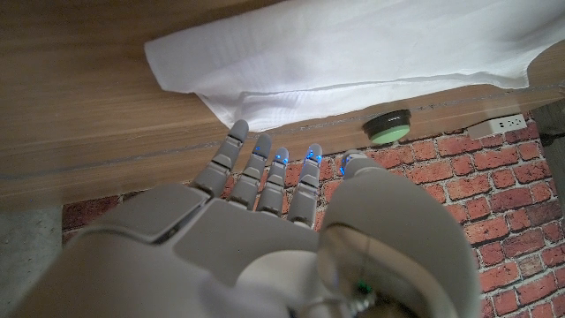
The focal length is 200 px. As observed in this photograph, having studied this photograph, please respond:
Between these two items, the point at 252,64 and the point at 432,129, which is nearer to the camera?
the point at 252,64

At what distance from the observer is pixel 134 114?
189mm

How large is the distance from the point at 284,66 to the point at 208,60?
61 mm

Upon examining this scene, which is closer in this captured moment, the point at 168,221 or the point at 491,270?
the point at 168,221

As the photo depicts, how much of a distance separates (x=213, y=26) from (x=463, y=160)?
88.2cm

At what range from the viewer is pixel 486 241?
2.120 feet

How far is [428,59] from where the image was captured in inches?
8.12

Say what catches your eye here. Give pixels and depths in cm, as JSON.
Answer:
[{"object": "power strip", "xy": [499, 126], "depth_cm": 63.0}, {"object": "cloth", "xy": [354, 53], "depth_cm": 16.7}]

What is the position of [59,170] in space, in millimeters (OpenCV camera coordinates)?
(-322, 7, 279)

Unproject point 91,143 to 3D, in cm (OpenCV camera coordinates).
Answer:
(-22.3, -2.4, 22.5)

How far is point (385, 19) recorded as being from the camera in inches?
5.43

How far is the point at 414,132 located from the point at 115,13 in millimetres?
645

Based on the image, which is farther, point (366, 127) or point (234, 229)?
point (366, 127)

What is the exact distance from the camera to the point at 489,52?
218 millimetres

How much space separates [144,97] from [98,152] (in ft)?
0.492

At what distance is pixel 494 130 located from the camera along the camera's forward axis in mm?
630

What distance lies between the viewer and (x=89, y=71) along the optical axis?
13.1cm

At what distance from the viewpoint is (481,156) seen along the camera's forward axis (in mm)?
704
